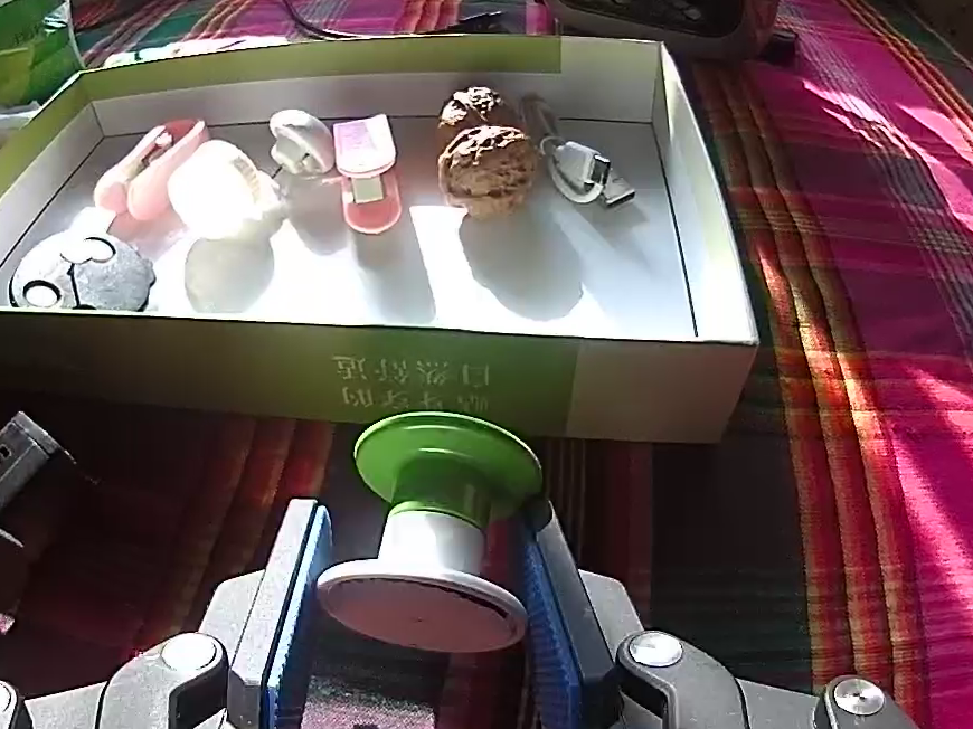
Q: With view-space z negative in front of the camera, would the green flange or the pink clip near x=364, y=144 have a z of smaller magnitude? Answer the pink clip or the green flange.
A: the green flange
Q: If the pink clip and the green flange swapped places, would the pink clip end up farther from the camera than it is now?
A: no
